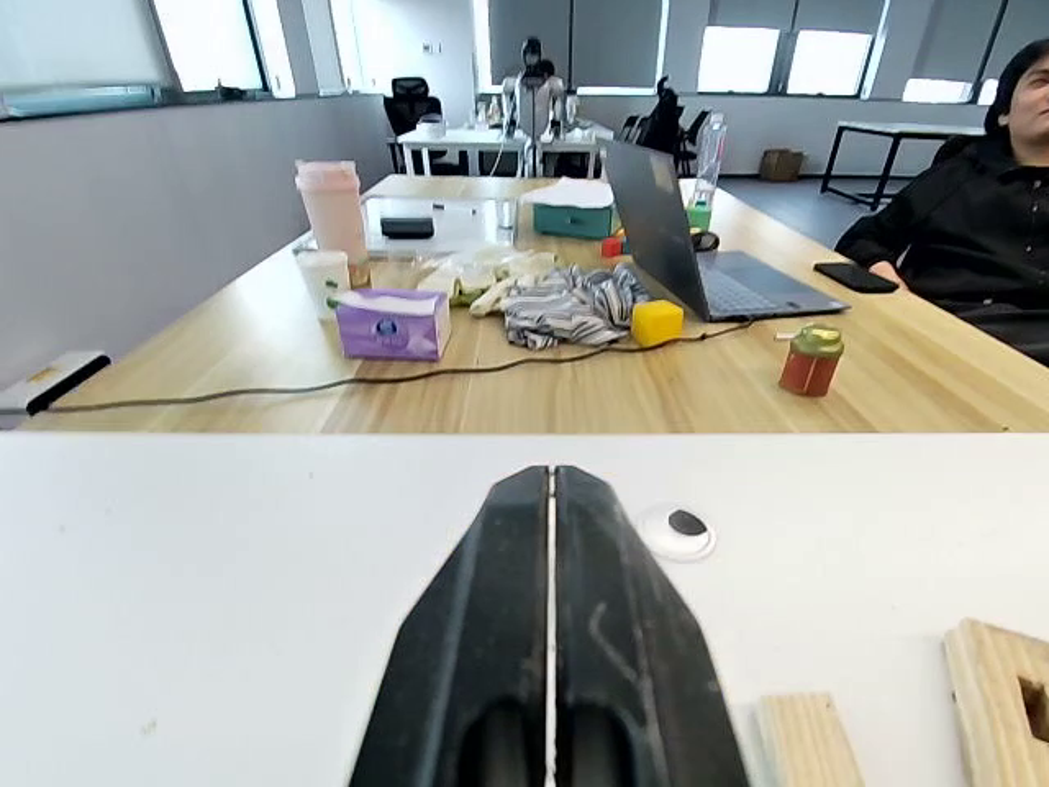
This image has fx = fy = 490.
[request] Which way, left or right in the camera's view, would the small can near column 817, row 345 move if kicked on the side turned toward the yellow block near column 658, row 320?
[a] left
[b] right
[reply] [b] right
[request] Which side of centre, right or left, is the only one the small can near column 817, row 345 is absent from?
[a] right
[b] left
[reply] [b] left
